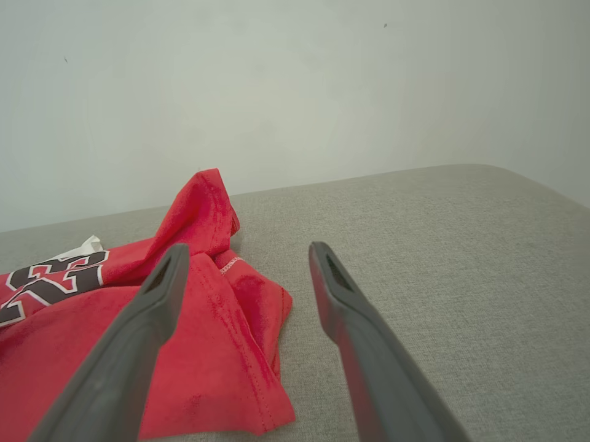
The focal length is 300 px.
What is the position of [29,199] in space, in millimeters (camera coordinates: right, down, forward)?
(-606, -53, 619)

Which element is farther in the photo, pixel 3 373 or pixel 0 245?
pixel 0 245

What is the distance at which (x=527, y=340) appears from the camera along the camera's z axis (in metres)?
0.200

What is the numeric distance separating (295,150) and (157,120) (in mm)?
282

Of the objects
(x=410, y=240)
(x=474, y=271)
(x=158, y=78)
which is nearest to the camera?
(x=474, y=271)

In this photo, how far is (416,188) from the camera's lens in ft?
1.358

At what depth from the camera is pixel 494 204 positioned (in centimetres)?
36.0

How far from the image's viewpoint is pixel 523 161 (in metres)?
0.677

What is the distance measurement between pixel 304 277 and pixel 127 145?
524mm

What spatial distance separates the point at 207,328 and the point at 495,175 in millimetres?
439

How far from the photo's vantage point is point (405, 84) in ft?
1.967

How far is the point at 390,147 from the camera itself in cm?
64.5

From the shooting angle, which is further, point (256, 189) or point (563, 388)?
point (256, 189)

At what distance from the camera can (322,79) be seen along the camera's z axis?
58.4cm

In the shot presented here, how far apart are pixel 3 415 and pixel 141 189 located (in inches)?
20.99

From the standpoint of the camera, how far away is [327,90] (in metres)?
0.592

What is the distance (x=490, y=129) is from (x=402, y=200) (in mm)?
396

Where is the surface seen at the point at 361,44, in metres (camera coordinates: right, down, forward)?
(0.114, -0.310, 0.566)

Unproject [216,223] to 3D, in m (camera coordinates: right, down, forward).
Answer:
(-0.073, 0.002, 0.274)

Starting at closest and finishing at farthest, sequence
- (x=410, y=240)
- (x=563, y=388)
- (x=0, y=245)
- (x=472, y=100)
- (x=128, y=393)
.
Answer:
(x=128, y=393) < (x=563, y=388) < (x=410, y=240) < (x=0, y=245) < (x=472, y=100)

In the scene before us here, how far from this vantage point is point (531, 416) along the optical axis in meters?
0.160

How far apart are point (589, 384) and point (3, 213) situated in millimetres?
972
